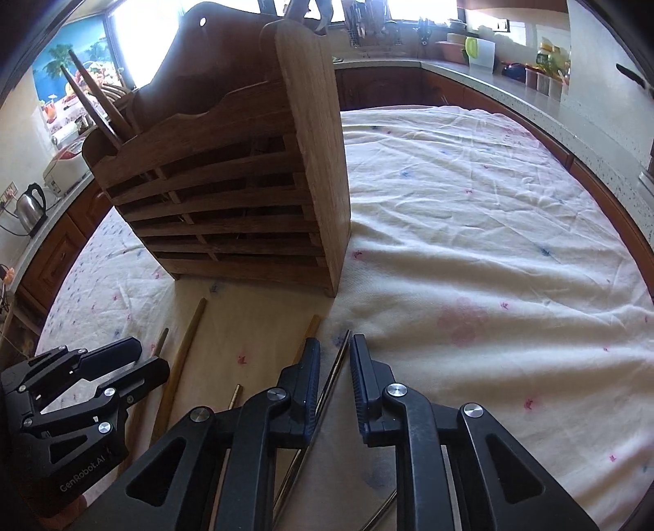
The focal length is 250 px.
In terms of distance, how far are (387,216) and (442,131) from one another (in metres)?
0.206

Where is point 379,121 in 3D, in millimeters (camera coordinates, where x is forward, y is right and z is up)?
(303, 68, 225)

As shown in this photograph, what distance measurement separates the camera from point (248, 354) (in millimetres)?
132

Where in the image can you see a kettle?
[30, 206]

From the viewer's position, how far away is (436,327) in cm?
12.4

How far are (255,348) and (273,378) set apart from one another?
2.1 cm

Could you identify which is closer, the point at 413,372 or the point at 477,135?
the point at 413,372

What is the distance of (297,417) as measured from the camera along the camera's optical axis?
69mm

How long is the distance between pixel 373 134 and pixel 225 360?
0.296 m

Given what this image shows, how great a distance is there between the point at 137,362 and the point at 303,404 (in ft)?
0.481

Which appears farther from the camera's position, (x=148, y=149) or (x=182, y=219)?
(x=182, y=219)

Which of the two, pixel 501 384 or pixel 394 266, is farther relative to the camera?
pixel 394 266

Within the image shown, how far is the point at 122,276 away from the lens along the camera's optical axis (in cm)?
19.6

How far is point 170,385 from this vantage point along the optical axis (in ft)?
0.396

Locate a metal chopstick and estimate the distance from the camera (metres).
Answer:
(333, 375), 0.119 metres

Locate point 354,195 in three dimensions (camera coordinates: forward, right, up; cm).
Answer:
(20.3, 1.8, 7.1)

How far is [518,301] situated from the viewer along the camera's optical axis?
0.122m

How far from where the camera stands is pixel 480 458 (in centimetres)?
4.4

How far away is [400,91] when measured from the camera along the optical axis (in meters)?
0.854
